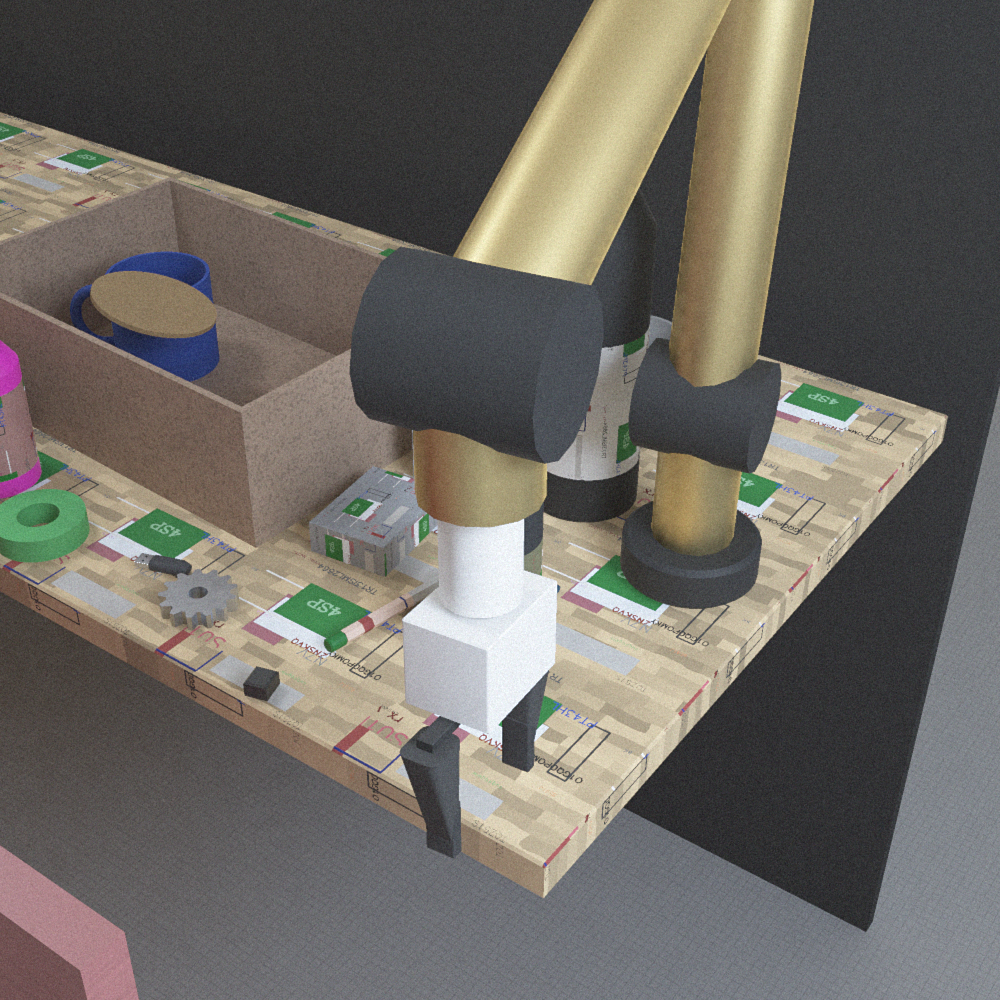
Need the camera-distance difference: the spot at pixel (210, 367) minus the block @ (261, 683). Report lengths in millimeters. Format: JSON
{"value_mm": 362}
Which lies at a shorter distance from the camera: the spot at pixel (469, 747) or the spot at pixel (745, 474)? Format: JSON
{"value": "spot at pixel (469, 747)"}
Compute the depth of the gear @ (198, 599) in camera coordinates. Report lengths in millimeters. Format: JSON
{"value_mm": 1023}
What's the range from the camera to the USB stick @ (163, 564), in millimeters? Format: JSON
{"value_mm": 1062}
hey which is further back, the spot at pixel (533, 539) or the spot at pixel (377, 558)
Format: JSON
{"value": "spot at pixel (377, 558)"}
